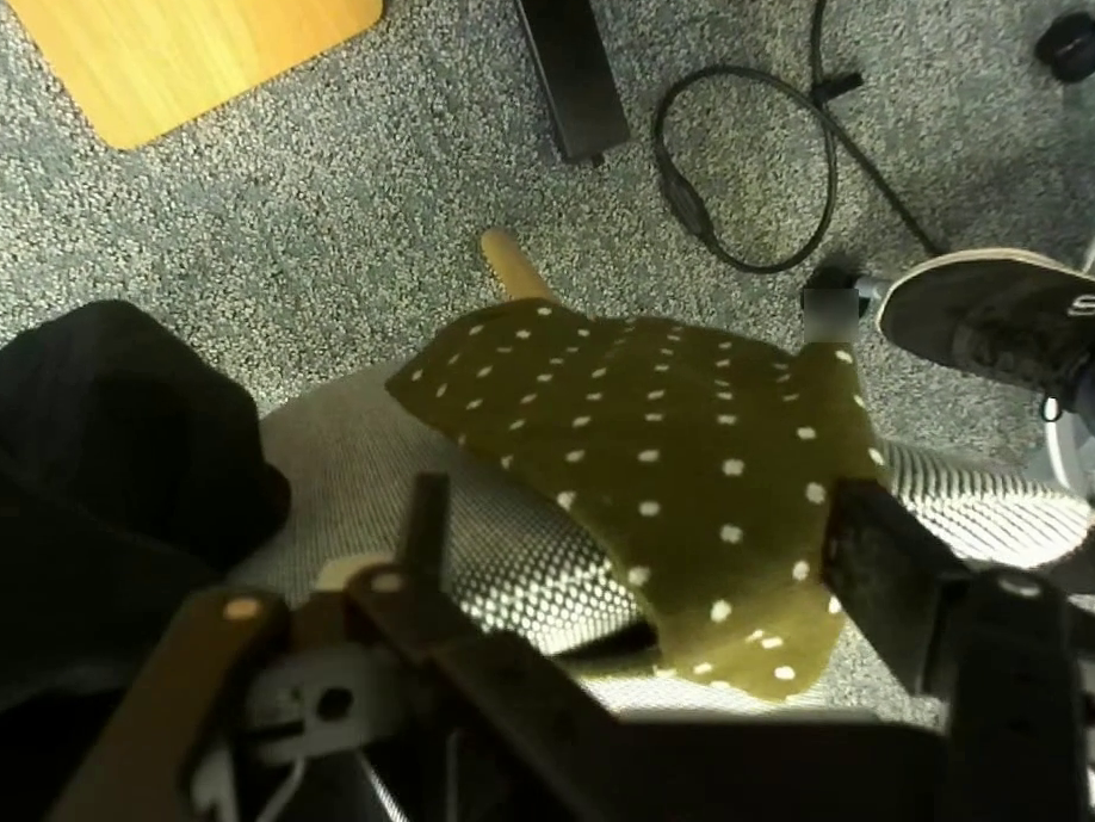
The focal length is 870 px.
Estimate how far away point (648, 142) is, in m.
0.971
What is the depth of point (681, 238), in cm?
100.5
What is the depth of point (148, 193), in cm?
88.7
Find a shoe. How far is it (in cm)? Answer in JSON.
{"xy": [993, 313], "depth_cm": 81.4}
